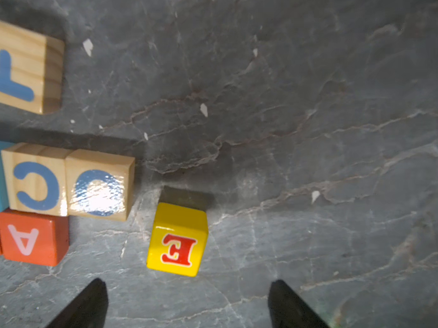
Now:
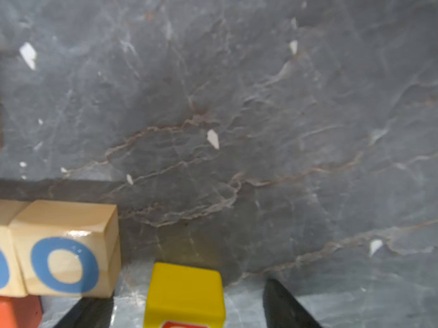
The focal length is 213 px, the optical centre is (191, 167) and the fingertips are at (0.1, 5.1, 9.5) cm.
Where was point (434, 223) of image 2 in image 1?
[353, 179]
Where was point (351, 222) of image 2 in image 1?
[297, 176]
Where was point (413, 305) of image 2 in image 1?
[345, 246]
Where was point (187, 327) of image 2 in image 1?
[181, 240]
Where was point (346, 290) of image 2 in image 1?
[297, 231]
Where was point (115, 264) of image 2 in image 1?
[131, 200]
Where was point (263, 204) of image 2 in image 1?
[237, 159]
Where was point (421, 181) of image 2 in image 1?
[341, 147]
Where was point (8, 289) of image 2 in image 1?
[55, 209]
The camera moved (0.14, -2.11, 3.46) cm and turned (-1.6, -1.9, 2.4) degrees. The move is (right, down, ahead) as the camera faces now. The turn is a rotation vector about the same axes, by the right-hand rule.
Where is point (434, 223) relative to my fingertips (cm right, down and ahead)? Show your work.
In image 1: (353, 179)
Lens distortion: small
Corrected for the turn = (353, 179) rotated by (1.6, 1.9, -2.4) degrees = (365, 166)
Shift in x = 365 − 434 = -69 px
Pixels from centre = 365 − 191 = 174 px
Depth = (focal length × move right − pixels from centre × move ahead) / shift = (213 × 0.14 − 174 × 3.46) / (-69) = (29.82 − 602.04) / (-69) = -572.22 / (-69) = 8.3 cm
Right of the camera = (x − centre x) × depth / focal length = (434 − 191) × 8.3 / 213 = 9.5 cm
Down from the camera = (y − centre y) × depth / focal length = (223 − 167) × 8.3 / 213 = 2.2 cm
Offset = (right, down, depth) − fingertips = (9.5, 2.2, 8.3) − (0.1, 5.1, 9.5) = (9.4, -2.9, -1.2) cm
Between the fingers? no
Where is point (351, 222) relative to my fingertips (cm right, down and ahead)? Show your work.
In image 1: (297, 176)
Lens distortion: small
Corrected for the turn = (297, 176) rotated by (1.6, 1.9, -2.4) degrees = (306, 165)
Shift in y = 165 − 222 = -57 px
Pixels from centre = 165 − 167 = -2 px
Depth = (focal length × move down − pixels from centre × move ahead) / shift = (213 × (-2.11) − (-2) × 3.46) / (-57) = (-449.43 − (-6.92)) / (-57) = -442.51 / (-57) = 7.8 cm
Right of the camera = (x − centre x) × depth / focal length = (351 − 191) × 7.8 / 213 = 5.9 cm
Down from the camera = (y − centre y) × depth / focal length = (222 − 167) × 7.8 / 213 = 2.0 cm
Offset = (right, down, depth) − fingertips = (5.9, 2.0, 7.8) − (0.1, 5.1, 9.5) = (5.8, -3.1, -1.7) cm
Between the fingers? no
